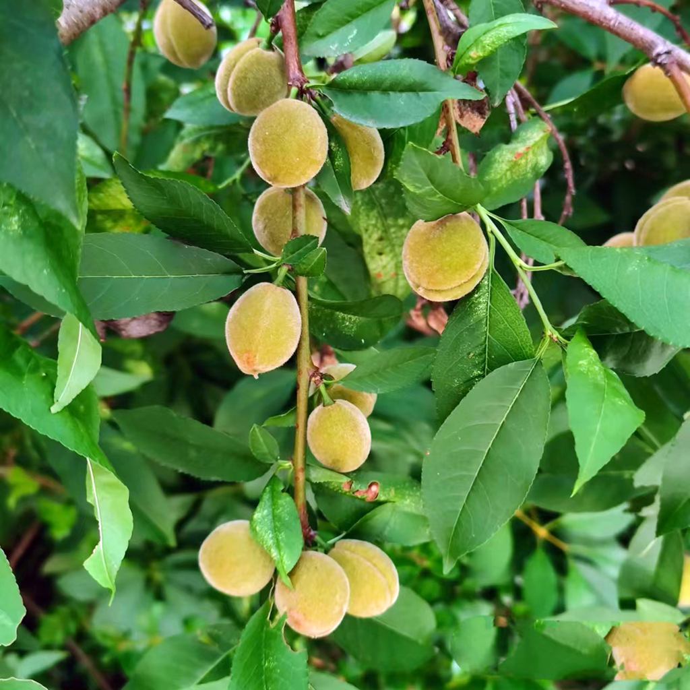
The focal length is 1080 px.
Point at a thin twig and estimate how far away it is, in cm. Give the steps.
Pixel: (560, 146)
Opposite edges: (517, 81), (571, 213)
Span in the image = √((571 − 517)² + (213 − 81)²) = 143 px
Actual span ≈ 6.1 cm
Distance = focal length × actual span / span in the image = 1080 × 6.1 / 143 = 46.1 cm
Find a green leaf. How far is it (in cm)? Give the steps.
Pixel: (486, 457)
Opposite edges: (447, 569), (531, 360)
Span in the image = √((531 − 447)² + (569 − 360)²) = 225 px
Actual span ≈ 7.5 cm
Distance = focal length × actual span / span in the image = 1080 × 7.5 / 225 = 36.0 cm
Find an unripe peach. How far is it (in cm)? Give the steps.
Pixel: (263, 328)
Opposite edges: (249, 373), (276, 286)
Span in the image = √((276 − 249)² + (373 − 286)²) = 91 px
Actual span ≈ 3.2 cm
Distance = focal length × actual span / span in the image = 1080 × 3.2 / 91 = 38.0 cm
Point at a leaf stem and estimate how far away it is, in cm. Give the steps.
Pixel: (521, 274)
Opposite edges: (479, 203), (562, 344)
Span in the image = √((562 − 479)² + (344 − 203)²) = 164 px
Actual span ≈ 5.8 cm
Distance = focal length × actual span / span in the image = 1080 × 5.8 / 164 = 38.2 cm
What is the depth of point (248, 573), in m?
0.391
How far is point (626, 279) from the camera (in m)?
0.346
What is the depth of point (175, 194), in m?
0.355
